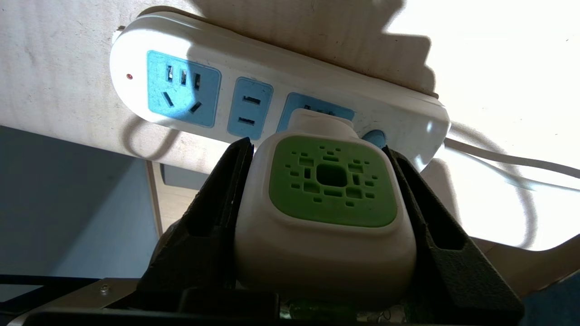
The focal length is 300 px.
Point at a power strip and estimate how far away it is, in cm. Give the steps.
Location: (216, 85)
Opposite edges: (111, 51), (434, 153)
Apparent size = √((434 - 111)² + (153 - 51)²) = 339 px
Real size ≈ 18.0 cm
Depth = focal length · real size / apparent size = 300 · 18.0 / 339 = 15.9 cm
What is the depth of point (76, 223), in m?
0.89
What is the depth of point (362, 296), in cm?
7.3
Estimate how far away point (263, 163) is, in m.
0.09
